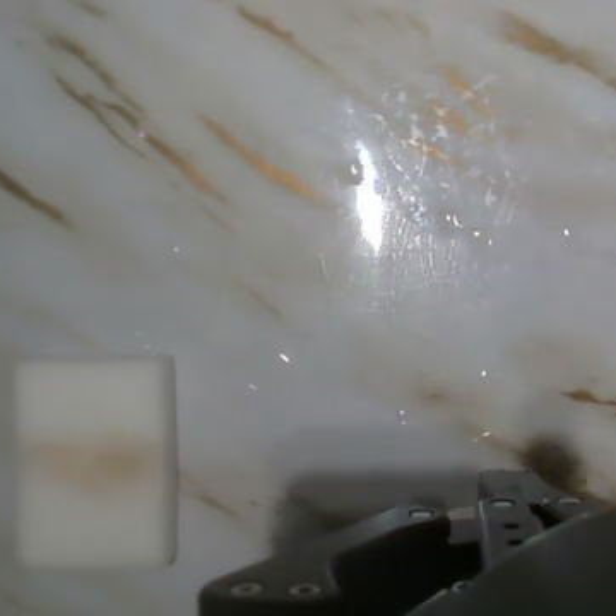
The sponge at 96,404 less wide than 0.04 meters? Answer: no
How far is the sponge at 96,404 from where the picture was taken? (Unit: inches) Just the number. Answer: 14.1
